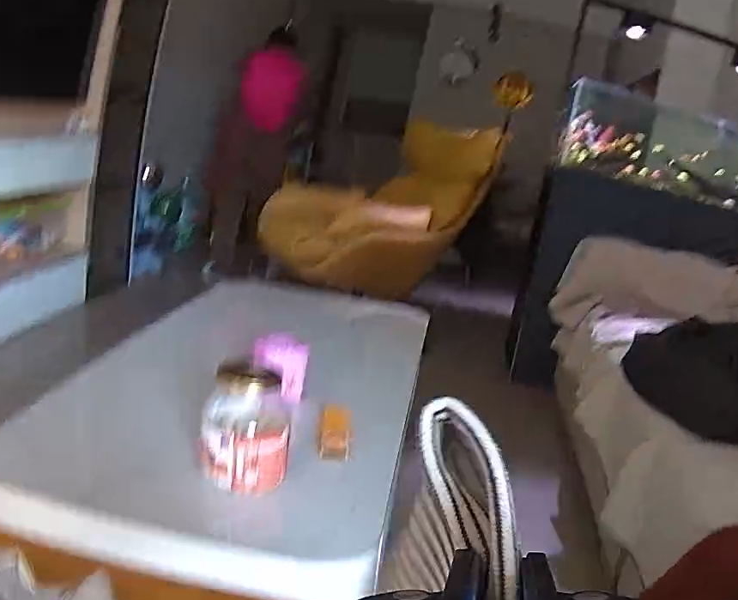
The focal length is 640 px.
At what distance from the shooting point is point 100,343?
2354 mm

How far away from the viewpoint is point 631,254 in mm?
2165

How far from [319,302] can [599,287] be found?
998 millimetres

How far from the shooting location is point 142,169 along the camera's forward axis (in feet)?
10.309

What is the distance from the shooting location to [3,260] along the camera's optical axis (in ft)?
7.755

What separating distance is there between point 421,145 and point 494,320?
1.057 m

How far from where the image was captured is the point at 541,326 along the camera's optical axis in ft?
7.852

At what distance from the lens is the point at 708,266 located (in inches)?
82.78

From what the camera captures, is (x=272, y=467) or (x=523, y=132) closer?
(x=272, y=467)

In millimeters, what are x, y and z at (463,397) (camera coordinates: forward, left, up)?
(2261, -337, -348)

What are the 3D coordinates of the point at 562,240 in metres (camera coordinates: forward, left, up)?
(2.338, -0.714, 0.234)

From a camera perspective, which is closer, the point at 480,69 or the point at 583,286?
the point at 583,286

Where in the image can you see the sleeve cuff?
[468, 469]

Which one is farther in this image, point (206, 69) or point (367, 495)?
point (206, 69)

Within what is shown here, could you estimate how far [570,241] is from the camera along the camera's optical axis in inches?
91.91

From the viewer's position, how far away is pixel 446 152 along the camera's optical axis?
2.746m

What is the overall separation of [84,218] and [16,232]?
34.4cm

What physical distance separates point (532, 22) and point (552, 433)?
4.705 metres
